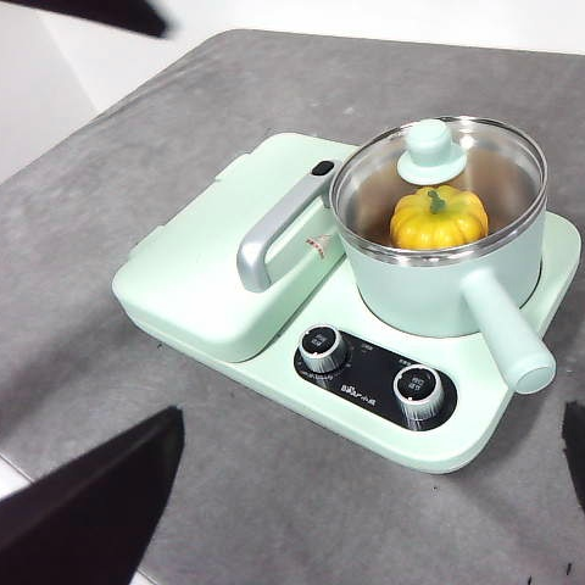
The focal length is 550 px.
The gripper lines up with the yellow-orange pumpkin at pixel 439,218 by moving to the right.
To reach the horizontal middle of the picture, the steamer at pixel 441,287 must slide left.
